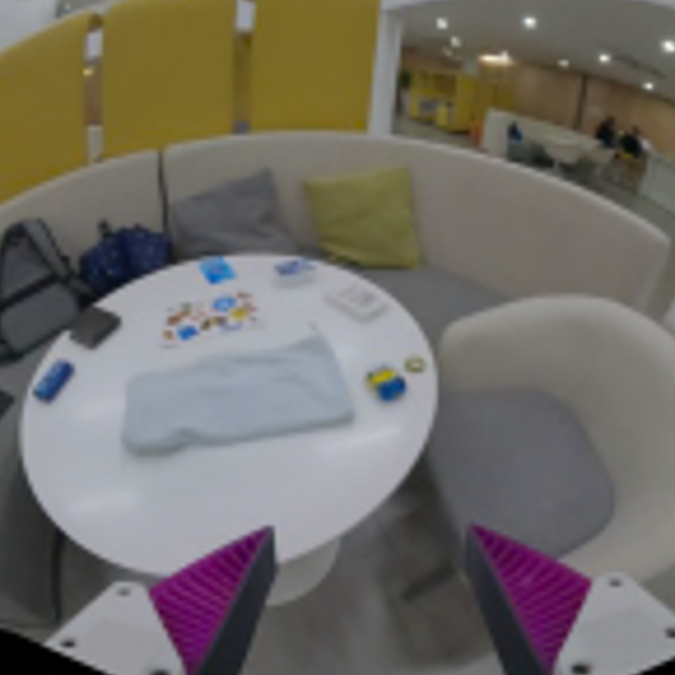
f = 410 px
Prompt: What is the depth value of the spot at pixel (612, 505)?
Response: Approximately 72 cm.

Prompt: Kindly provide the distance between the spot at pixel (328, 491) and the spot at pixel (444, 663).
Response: Approximately 82 cm.

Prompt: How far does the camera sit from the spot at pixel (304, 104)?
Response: Approximately 156 cm.

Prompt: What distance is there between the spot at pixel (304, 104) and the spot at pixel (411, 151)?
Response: Approximately 53 cm.

